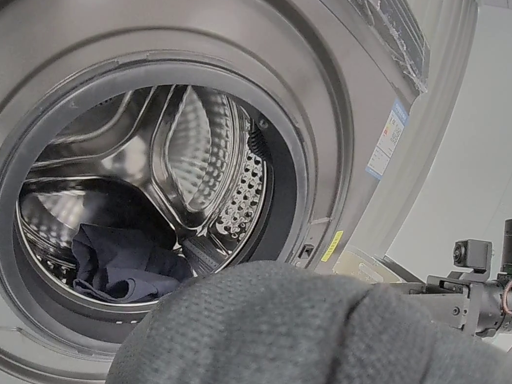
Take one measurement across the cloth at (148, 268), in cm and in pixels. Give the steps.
Actual size: about 21.8 cm
Endpoints: (75, 260), (191, 273)
Apparent size = sqrt((191 - 75)^2 + (273 - 260)^2) = 117 px
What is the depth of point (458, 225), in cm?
171.3
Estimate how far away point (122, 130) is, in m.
0.403
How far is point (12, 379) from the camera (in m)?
0.198
